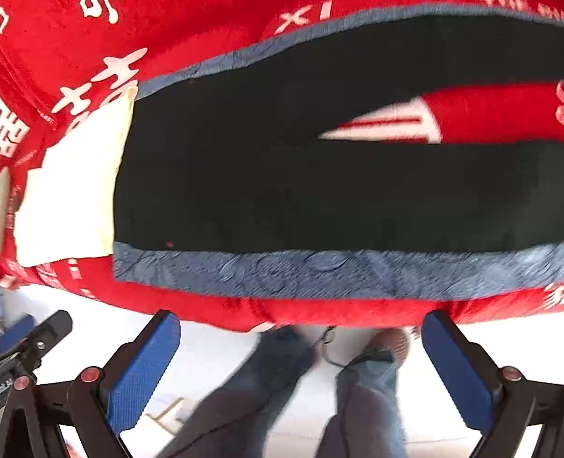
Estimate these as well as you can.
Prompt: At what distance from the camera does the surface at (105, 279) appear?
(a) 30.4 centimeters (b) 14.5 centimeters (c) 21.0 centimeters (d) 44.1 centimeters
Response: d

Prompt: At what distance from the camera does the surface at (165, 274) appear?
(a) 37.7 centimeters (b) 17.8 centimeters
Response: a

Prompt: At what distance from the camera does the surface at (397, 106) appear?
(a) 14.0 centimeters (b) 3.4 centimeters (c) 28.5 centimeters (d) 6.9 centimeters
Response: c

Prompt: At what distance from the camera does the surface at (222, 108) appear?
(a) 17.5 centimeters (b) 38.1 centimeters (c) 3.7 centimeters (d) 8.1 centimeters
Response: b

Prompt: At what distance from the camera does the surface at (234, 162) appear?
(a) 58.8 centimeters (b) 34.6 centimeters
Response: b

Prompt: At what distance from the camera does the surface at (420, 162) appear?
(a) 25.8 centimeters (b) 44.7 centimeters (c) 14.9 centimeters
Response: a

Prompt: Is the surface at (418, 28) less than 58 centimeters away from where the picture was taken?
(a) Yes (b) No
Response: a

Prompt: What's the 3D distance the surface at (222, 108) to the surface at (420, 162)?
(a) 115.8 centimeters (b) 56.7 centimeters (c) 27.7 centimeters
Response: c

